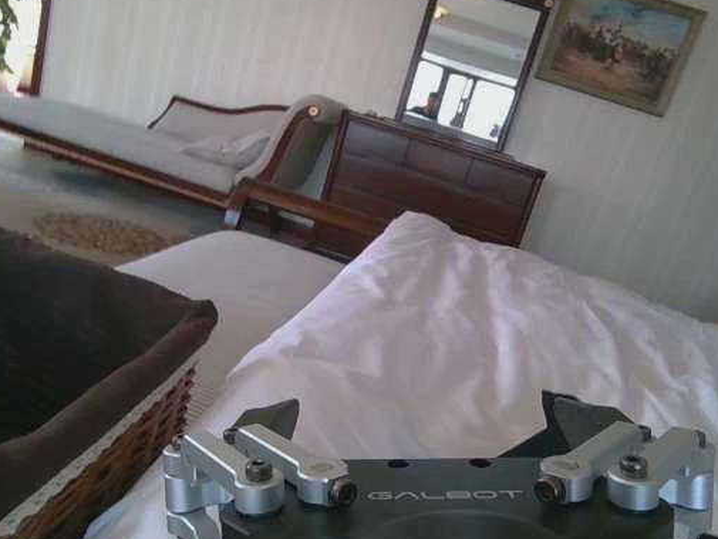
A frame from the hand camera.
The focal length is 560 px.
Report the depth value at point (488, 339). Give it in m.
Measured from the camera, point (488, 339) is 0.780m away.

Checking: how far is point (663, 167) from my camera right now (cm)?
The range from the camera to point (663, 167) is 323.7cm.

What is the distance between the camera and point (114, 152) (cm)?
From the viewpoint of this photo, point (114, 152) is 301.9cm away.

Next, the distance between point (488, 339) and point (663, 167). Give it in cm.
A string stretched from point (488, 339) to point (663, 167) would measure 303.8cm.

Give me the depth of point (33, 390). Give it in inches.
Measured from the camera, point (33, 390) is 22.1in away.

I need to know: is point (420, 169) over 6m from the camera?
No

